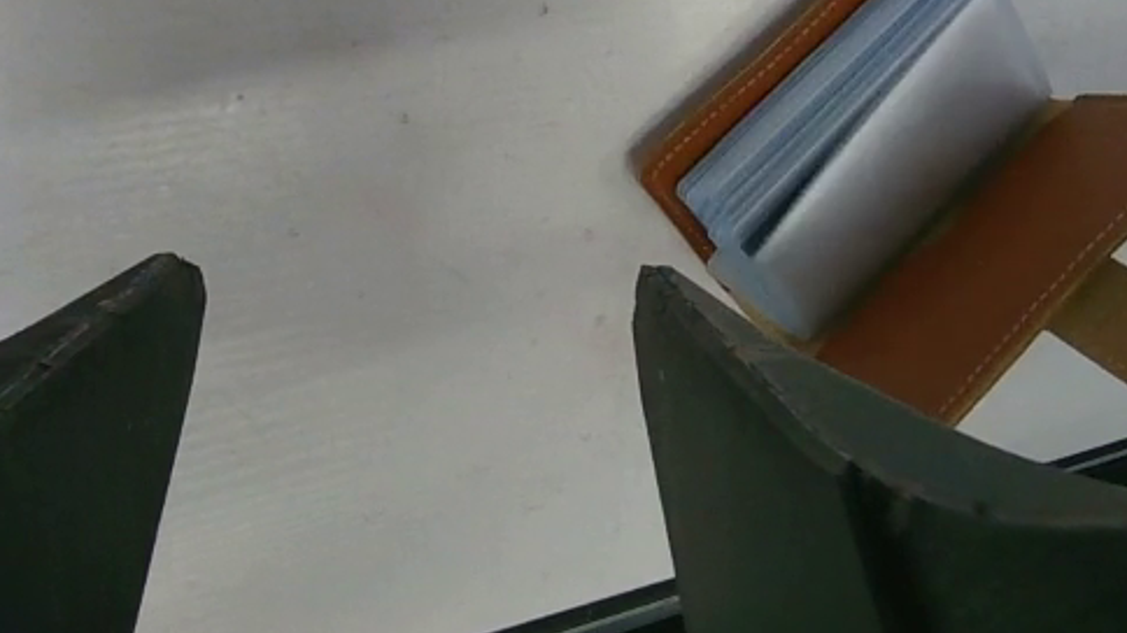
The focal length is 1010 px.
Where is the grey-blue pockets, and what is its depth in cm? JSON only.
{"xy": [862, 122], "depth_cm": 23.8}
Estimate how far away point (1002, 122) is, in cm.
25.6
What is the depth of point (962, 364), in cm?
21.7
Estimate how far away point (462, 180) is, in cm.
24.0
